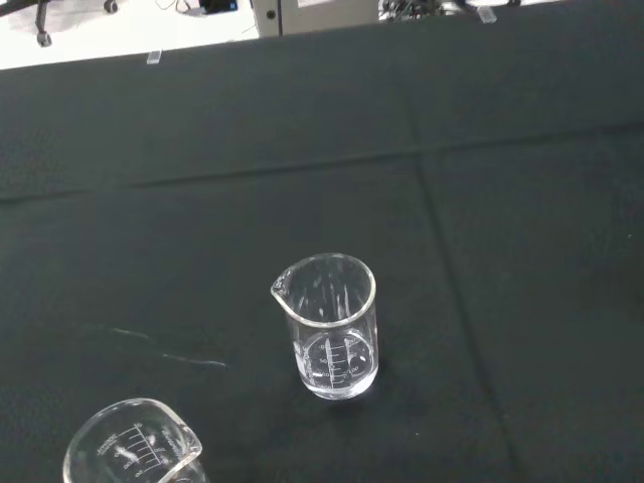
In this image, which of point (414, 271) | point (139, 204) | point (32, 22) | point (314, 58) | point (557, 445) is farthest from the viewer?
point (32, 22)

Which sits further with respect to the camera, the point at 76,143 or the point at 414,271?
the point at 76,143

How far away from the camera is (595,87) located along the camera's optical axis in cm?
74.6

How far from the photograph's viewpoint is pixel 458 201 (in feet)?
2.046

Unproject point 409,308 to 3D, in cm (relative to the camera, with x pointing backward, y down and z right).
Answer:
(-53.1, 5.7, 7.3)

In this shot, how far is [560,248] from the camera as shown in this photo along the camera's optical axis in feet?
1.852

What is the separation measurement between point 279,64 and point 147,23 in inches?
80.39

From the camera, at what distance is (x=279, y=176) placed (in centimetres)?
68.5

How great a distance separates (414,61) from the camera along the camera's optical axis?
83.7cm

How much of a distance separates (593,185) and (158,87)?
577mm

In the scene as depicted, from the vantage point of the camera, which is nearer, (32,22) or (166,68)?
(166,68)

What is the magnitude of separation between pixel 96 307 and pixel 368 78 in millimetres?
458

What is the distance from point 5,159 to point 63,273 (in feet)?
0.809

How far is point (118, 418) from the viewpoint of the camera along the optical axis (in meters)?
0.381

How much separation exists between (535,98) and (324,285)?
42.7cm

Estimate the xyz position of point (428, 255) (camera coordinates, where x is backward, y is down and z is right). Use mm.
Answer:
(-574, 12, 97)

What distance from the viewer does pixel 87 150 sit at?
0.761m

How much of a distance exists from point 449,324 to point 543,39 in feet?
1.678

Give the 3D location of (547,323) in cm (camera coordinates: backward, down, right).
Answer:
(-50.5, 6.6, 18.2)

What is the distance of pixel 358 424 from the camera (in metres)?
0.457

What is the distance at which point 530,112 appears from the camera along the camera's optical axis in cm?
72.3

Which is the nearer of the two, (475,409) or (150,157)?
(475,409)

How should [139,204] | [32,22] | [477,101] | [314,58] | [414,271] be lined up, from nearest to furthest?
1. [414,271]
2. [139,204]
3. [477,101]
4. [314,58]
5. [32,22]
